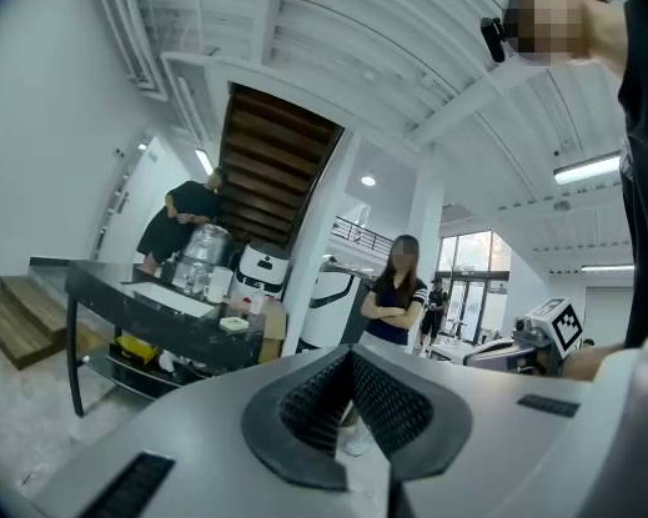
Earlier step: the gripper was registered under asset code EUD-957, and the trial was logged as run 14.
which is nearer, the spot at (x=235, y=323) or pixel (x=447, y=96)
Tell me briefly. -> Pretty sure it's the spot at (x=235, y=323).
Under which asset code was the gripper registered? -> EUD-957
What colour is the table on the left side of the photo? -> The table on the left is black.
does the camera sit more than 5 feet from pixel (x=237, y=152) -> Yes.
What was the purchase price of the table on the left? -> The photo cannot show its price.
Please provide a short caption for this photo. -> Gripper view of people in a bright indoor workspace
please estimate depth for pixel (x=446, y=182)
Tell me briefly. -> Roughly 6.0 feet.
